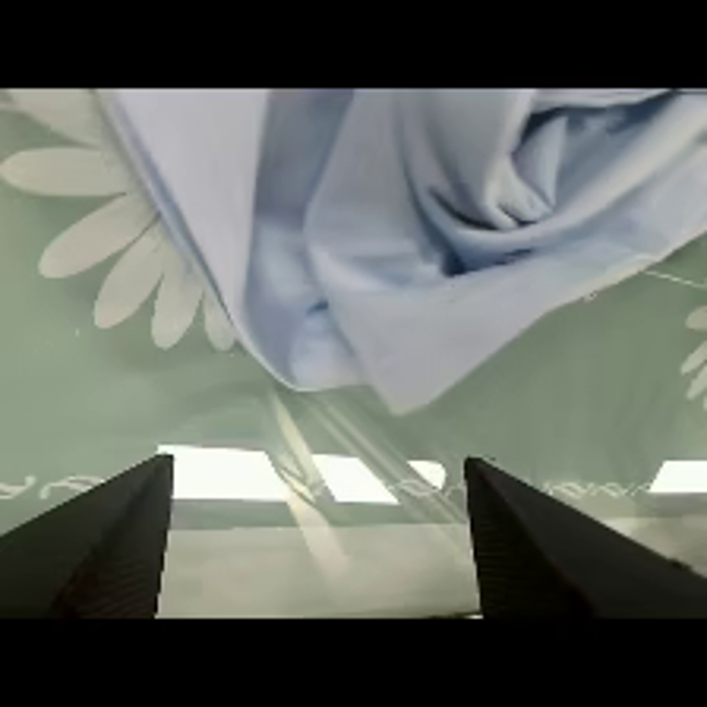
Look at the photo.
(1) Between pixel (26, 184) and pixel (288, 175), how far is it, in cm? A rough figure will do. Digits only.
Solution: 8
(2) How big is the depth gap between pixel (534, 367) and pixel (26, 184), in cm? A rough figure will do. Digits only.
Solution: 13
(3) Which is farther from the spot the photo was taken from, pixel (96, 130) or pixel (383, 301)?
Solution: pixel (383, 301)
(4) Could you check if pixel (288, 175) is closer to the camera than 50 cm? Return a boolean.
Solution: True
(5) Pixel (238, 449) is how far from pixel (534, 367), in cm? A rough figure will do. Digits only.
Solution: 14
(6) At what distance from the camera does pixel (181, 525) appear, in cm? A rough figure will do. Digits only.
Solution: 28
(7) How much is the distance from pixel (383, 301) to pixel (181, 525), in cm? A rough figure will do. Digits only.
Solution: 11
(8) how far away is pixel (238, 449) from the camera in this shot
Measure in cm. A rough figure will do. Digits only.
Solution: 28
